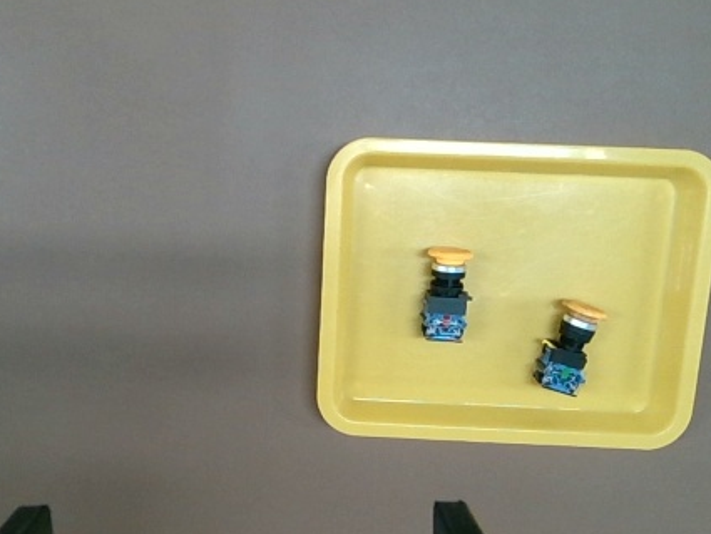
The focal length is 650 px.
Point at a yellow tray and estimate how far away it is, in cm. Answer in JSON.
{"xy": [608, 226], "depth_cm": 57.4}
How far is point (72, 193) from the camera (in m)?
0.59
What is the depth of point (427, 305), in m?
0.57
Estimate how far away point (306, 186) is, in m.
0.58
